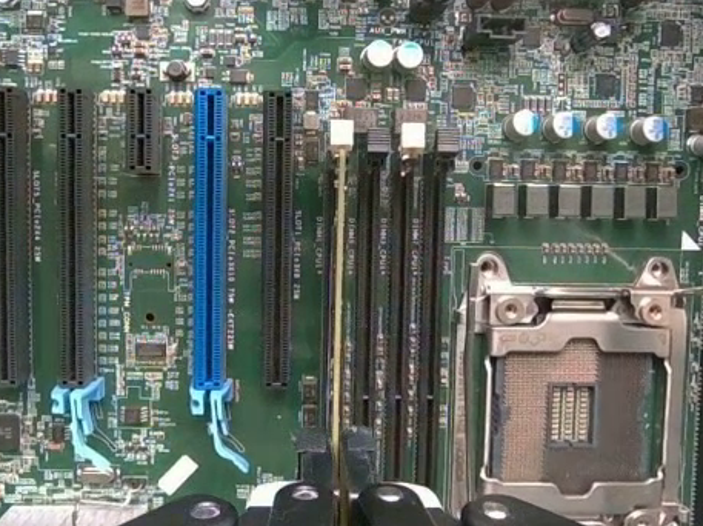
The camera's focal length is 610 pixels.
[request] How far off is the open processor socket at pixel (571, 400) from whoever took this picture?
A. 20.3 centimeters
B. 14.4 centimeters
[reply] A
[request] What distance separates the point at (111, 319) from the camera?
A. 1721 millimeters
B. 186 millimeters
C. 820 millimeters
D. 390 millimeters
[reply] B
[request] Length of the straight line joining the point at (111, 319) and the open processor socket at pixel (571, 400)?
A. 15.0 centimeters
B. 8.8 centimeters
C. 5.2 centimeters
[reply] A
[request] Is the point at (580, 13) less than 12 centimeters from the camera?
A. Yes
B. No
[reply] B
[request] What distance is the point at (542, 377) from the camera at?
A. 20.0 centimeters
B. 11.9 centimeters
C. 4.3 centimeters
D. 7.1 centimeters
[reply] A
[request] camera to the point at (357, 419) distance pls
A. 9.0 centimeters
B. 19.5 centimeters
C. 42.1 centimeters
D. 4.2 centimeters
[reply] B
